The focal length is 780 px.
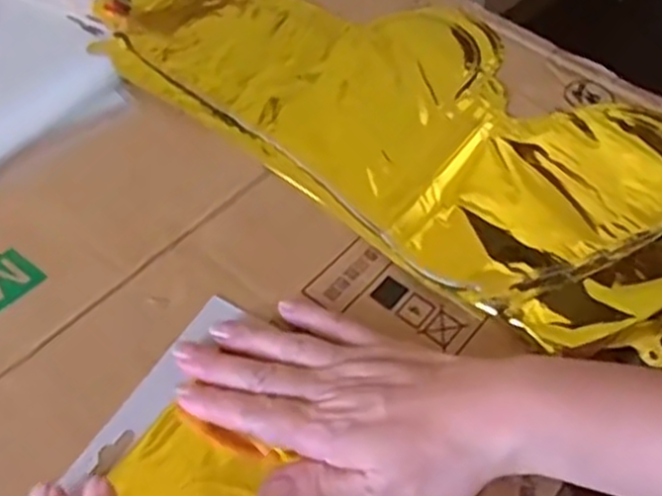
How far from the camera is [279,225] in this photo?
0.474 meters

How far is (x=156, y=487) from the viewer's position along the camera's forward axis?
0.366 meters

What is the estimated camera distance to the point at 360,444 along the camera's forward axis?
0.351 meters

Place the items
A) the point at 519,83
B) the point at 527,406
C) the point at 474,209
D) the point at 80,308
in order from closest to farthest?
the point at 527,406 < the point at 80,308 < the point at 474,209 < the point at 519,83

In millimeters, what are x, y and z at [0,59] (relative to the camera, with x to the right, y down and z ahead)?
(-228, -132, 563)

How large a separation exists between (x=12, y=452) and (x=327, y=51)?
0.336 meters

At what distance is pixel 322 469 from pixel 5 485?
0.465ft

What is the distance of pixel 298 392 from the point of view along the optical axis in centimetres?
37.7

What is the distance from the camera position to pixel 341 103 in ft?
1.775

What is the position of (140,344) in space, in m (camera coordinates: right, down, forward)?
(-0.097, 0.049, 0.417)

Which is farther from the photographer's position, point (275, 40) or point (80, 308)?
point (275, 40)

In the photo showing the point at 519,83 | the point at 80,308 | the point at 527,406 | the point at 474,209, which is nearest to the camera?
the point at 527,406

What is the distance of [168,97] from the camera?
21.04 inches

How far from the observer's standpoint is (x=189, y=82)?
0.545 m

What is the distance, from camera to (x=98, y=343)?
1.368ft

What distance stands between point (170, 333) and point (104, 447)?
6.5 centimetres

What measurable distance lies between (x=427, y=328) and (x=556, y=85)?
0.244 metres

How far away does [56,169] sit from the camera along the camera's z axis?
0.486 m

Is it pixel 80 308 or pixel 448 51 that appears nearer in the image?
pixel 80 308

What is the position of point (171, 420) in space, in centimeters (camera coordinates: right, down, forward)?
(-7.5, 8.2, 39.1)

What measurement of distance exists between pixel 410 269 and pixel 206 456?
151 millimetres

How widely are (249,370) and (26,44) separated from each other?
0.322m

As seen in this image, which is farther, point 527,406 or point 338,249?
point 338,249
